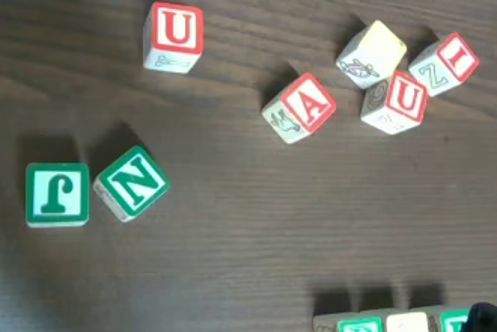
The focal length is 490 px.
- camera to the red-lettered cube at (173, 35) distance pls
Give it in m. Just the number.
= 0.283
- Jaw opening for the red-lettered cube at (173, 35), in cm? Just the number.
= 3.4
